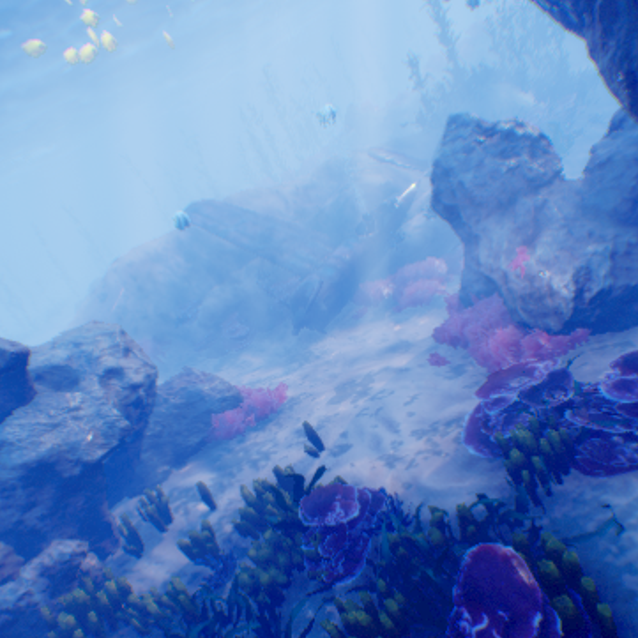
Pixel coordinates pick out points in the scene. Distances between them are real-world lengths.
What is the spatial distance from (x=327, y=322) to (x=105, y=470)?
8481 millimetres

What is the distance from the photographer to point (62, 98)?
41186mm

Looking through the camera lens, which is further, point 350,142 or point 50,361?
point 350,142

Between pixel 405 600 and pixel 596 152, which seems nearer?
pixel 405 600

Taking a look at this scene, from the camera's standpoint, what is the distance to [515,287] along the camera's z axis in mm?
9342

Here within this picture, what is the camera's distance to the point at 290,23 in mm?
65750

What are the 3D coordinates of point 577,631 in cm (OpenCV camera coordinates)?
(226, 275, 461)

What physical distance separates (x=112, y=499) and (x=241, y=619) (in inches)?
214

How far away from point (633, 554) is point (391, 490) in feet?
11.0

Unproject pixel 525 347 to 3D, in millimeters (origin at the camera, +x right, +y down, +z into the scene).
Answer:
(3283, 505, 9000)

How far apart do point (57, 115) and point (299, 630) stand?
1888 inches

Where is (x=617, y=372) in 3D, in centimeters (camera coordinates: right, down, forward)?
(345, 65, 651)

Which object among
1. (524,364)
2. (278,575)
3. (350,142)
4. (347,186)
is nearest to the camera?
(278,575)

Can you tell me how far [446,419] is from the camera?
897 cm

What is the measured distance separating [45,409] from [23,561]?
2414mm

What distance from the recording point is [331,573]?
263 inches

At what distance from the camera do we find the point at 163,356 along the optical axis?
19631 millimetres

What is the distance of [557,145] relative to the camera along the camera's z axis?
23431 mm

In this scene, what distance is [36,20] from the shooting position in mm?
25453

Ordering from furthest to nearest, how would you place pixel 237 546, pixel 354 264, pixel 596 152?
1. pixel 354 264
2. pixel 596 152
3. pixel 237 546

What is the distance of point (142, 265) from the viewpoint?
22116 mm

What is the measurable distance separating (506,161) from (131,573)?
9.51 meters

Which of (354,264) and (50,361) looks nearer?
(50,361)
